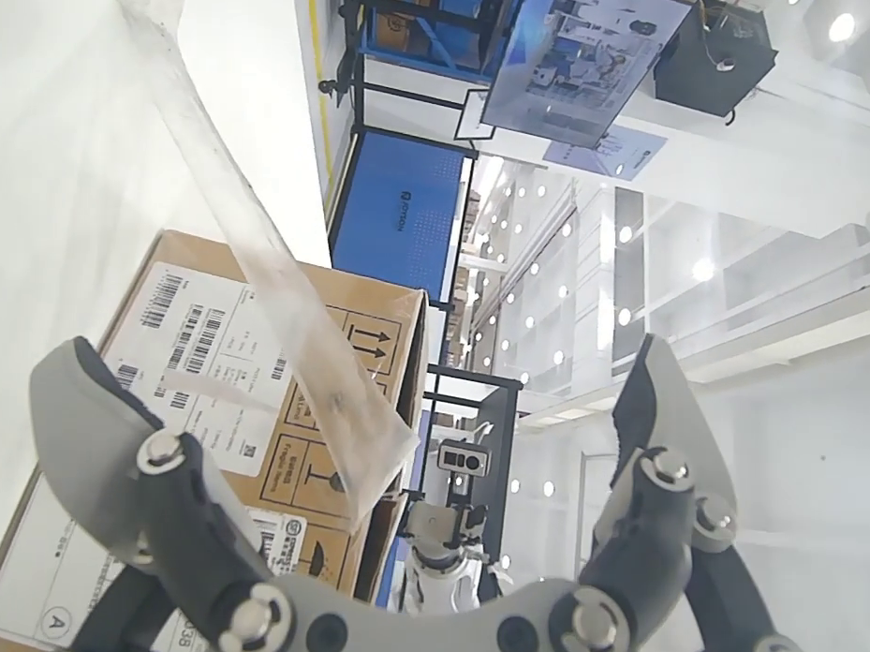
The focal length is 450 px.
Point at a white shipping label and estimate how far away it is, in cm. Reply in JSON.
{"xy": [195, 334], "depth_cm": 24.3}
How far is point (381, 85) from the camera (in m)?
3.431
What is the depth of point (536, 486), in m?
6.320
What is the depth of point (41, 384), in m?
0.085
